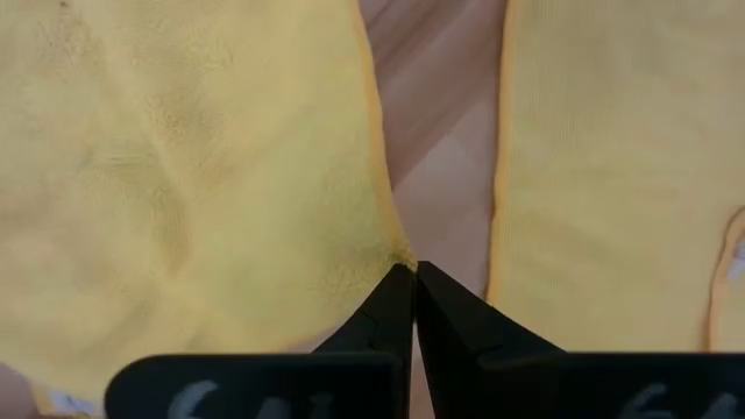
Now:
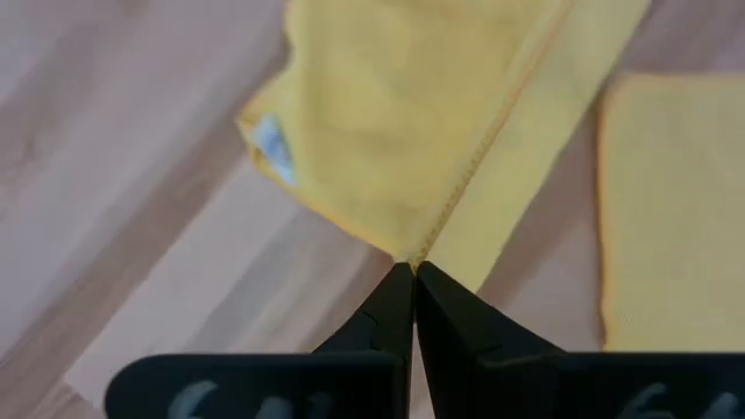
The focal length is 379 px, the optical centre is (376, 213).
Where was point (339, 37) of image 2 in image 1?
out of view
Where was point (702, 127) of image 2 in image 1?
[601, 18]
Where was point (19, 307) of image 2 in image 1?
out of view
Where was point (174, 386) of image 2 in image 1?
on the gripper
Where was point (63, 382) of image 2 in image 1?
out of view
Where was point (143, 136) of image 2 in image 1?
out of view
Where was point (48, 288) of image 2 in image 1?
out of view
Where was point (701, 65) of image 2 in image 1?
out of view
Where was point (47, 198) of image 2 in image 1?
out of view
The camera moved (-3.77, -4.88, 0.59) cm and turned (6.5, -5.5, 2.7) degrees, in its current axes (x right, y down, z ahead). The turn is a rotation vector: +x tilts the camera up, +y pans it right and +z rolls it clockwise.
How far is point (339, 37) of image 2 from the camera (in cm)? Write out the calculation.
Match in image 1: out of view, so can't triangulate
Depth ≈ 22.1 cm
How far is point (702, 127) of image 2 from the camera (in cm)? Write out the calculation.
Match in image 1: (601, 18)
Lens distortion: small
Corrected for the turn = (601, 18) rotated by (-6.5, 5.5, -2.7) degrees = (631, 49)
Disparity in y = 49 − 127 = -78 px
Pixels from centre = 49 − 213 = -164 px
Depth = (focal length × move down − pixels from centre × move ahead) / disparity = (379 × (-4.88) − (-164) × 0.59) / (-78) = (-1849.52 − (-96.76)) / (-78) = -1752.76 / (-78) = 22.5 cm
